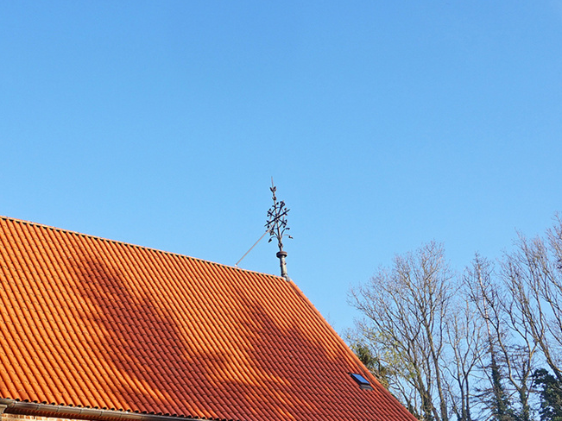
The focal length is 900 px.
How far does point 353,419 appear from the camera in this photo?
19.5 m

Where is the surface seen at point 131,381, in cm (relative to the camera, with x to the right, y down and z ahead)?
(-278, 319, 1631)

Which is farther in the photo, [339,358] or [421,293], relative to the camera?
[421,293]

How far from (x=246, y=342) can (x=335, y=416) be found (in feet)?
8.92

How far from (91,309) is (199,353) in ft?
8.23

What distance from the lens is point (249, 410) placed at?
17.5 metres

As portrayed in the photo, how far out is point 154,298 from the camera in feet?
65.8

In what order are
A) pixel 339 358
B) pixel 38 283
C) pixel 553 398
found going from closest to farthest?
1. pixel 38 283
2. pixel 339 358
3. pixel 553 398

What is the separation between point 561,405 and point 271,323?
1754 centimetres

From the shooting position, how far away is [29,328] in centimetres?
1629

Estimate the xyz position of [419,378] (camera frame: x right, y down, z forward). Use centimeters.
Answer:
(575, 706, 3759)

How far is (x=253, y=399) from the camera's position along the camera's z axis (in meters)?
18.1

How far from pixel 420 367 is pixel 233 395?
69.9ft

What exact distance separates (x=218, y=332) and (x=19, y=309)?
5102 mm

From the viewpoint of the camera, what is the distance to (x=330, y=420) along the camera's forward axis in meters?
18.9

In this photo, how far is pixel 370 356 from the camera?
33.2m

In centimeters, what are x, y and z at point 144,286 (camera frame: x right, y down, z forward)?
(-313, 176, 2035)

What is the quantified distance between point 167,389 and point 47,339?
245 cm

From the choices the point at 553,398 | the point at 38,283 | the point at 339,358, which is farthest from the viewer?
the point at 553,398

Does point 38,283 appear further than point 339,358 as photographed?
No

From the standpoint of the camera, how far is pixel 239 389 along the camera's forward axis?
59.6ft

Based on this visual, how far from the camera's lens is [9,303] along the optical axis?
54.8 feet

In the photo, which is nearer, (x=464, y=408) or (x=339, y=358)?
(x=339, y=358)
